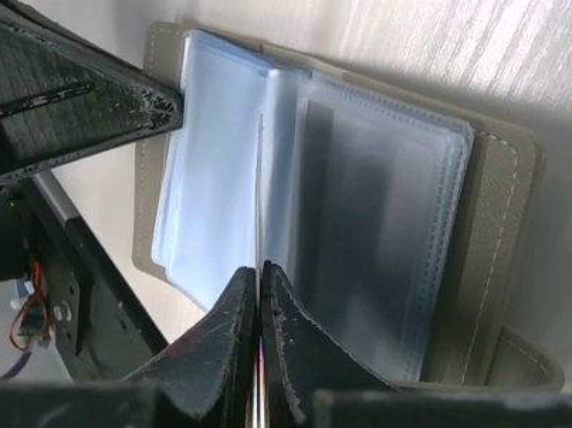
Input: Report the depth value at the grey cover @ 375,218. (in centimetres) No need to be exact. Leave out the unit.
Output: 14
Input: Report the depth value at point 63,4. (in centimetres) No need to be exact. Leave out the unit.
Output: 30
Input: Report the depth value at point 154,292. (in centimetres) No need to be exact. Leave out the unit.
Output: 28
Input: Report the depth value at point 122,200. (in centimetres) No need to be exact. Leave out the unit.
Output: 28
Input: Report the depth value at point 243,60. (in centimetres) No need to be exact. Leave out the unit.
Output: 17
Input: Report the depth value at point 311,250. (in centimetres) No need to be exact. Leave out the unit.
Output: 17
